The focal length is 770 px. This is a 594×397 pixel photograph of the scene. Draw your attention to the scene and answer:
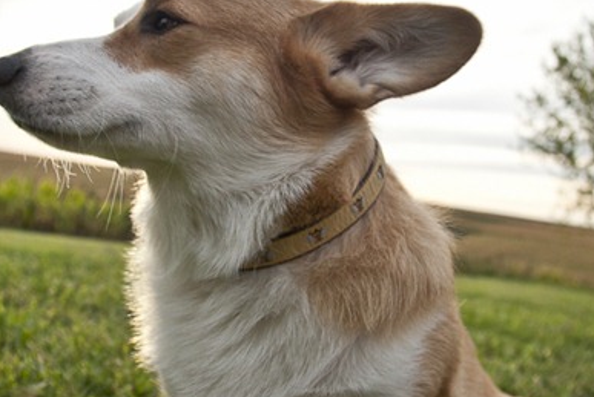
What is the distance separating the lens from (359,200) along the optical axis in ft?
7.20

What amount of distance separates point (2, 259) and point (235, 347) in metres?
5.43

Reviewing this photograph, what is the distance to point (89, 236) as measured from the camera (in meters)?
12.3

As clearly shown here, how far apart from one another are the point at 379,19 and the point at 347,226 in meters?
0.60

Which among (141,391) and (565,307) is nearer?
(141,391)

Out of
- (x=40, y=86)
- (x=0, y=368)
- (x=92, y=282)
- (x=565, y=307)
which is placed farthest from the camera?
(x=565, y=307)

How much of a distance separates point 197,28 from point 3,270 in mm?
4758

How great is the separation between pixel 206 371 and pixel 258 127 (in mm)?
703

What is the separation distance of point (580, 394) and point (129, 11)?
4.01 m

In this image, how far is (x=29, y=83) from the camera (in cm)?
205

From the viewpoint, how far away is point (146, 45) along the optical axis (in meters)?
2.26

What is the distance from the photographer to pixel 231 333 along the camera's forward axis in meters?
2.14

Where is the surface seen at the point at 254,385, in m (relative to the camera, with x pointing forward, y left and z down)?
(2.09, 0.12, 0.51)

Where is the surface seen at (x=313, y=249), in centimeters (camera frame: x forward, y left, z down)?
(215, -4, 14)

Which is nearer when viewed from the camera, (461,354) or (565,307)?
(461,354)

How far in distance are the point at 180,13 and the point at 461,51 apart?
2.69 feet

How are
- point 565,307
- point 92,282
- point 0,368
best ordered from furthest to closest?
point 565,307, point 92,282, point 0,368

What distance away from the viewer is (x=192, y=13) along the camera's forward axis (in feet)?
7.50

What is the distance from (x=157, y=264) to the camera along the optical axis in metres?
2.37

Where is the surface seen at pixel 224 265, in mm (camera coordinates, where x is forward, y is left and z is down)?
(2176, 206, 190)

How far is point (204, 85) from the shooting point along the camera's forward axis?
2.20m

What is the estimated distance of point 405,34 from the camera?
225 centimetres

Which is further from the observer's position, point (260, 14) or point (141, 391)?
point (141, 391)
